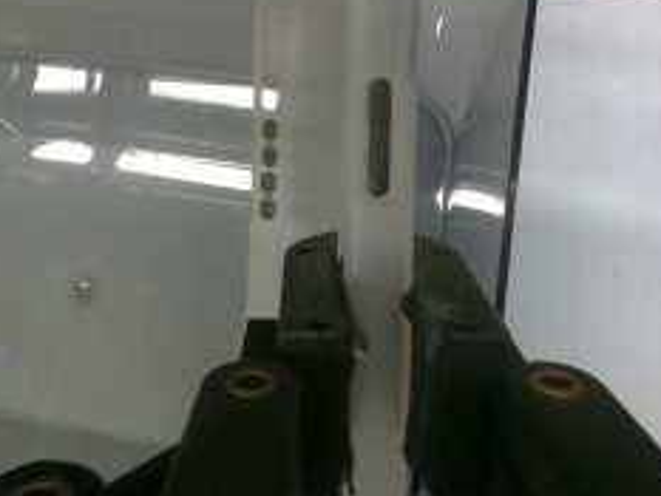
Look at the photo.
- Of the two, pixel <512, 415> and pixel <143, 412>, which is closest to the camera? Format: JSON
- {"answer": "pixel <512, 415>"}
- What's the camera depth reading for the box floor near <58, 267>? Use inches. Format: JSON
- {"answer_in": 8.0}
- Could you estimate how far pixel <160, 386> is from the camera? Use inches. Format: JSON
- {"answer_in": 7.6}
